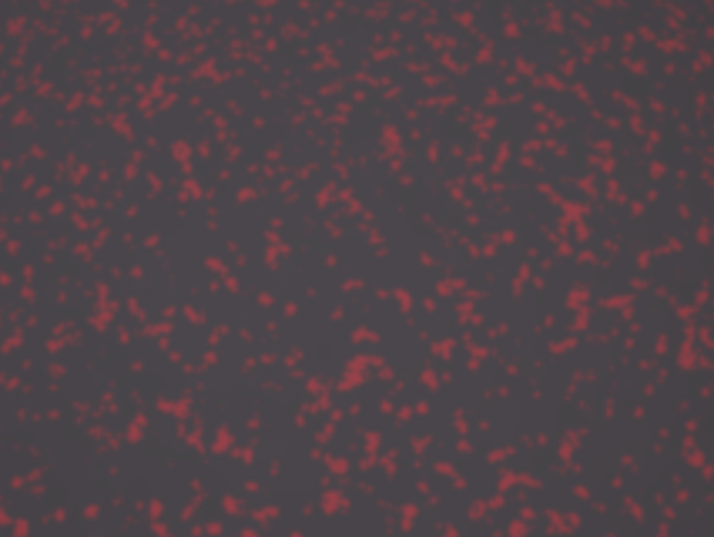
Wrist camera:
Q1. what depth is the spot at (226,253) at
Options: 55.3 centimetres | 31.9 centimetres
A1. 31.9 centimetres

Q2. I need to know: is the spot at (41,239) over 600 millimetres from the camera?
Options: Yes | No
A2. No

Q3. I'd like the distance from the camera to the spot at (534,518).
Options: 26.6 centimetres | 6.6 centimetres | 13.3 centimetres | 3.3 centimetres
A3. 26.6 centimetres

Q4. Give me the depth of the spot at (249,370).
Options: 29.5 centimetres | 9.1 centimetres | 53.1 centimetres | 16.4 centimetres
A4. 29.5 centimetres

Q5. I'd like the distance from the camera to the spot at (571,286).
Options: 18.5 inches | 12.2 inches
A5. 12.2 inches

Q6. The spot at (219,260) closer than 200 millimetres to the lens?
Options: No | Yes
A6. No

